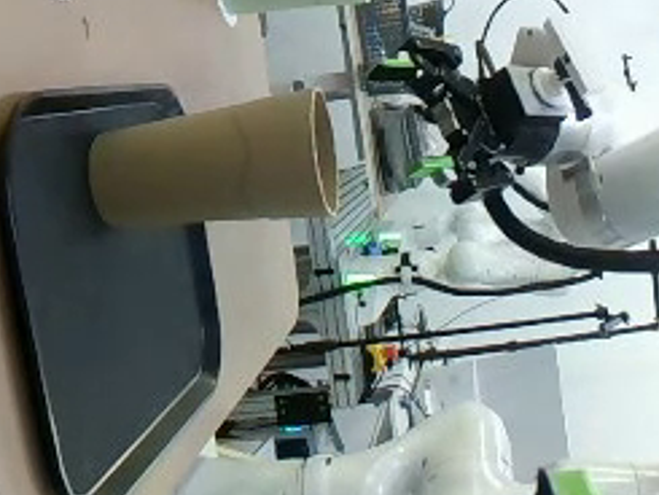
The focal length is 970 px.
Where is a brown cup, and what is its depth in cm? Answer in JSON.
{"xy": [251, 157], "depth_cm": 60.3}
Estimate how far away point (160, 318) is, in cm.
74.4
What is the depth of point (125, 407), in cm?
65.0
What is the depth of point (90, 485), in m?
0.570
